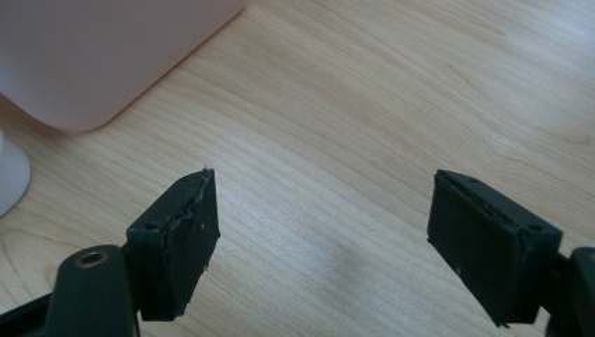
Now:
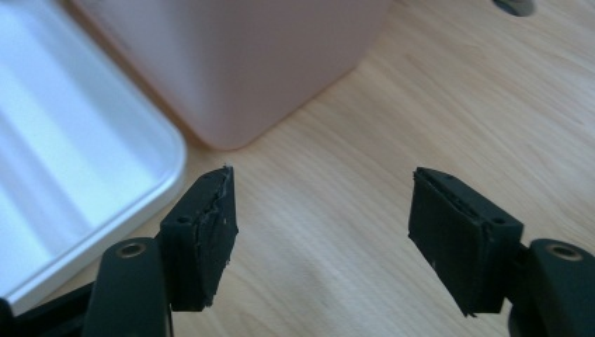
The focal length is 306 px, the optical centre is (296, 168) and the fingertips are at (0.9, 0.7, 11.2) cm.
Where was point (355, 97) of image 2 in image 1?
[244, 45]
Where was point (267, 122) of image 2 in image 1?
[131, 93]
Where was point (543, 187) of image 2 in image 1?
[471, 107]
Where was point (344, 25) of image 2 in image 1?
out of view
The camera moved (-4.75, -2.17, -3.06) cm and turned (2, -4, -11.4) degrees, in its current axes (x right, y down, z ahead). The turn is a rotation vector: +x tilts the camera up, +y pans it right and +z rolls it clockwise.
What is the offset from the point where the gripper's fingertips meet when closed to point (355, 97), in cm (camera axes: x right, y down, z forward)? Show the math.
Match in image 1: (244, 45)
Lens distortion: small
Corrected for the turn = (244, 45) rotated by (-2, 4, 11.4) degrees = (290, 52)
Shift in x = 290 − 355 = -65 px
Pixels from centre = 290 − 296 = -6 px
Depth = (focal length × move right − pixels from centre × move ahead) ÷ shift = (306 × (-4.75) − (-6) × (-3.06)) ÷ (-65) = (-1453.5 − 18.36) ÷ (-65) = -1471.86 ÷ (-65) = 22.6 cm
Right of the camera = (x − centre x) × depth ÷ focal length = (355 − 296) × 22.6 ÷ 306 = 4.4 cm
Down from the camera = (y − centre y) × depth ÷ focal length = (97 − 168) × 22.6 ÷ 306 = -5.2 cm
From the fingertips = (right, down, depth) − fingertips = (4.4, -5.2, 22.6) − (0.9, 0.7, 11.2) = (3.5, -5.9, 11.4) cm
Between the fingers? no
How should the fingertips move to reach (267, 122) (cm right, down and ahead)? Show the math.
Match in image 1: (131, 93)
Lens distortion: small
Corrected for the turn = (131, 93) rotated by (-2, 4, 11.4) degrees = (175, 79)
Shift in x = 175 − 267 = -92 px
Pixels from centre = 175 − 296 = -121 px
Depth = (focal length × move right − pixels from centre × move ahead) ÷ shift = (306 × (-4.75) − (-121) × (-3.06)) ÷ (-92) = (-1453.5 − 370.26) ÷ (-92) = -1823.76 ÷ (-92) = 19.8 cm
Right of the camera = (x − centre x) × depth ÷ focal length = (267 − 296) × 19.8 ÷ 306 = -1.9 cm
Down from the camera = (y − centre y) × depth ÷ focal length = (122 − 168) × 19.8 ÷ 306 = -3.0 cm
From the fingertips = (right, down, depth) − fingertips = (-1.9, -3.0, 19.8) − (0.9, 0.7, 11.2) = (-2.8, -3.7, 8.6) cm
Between the fingers? no
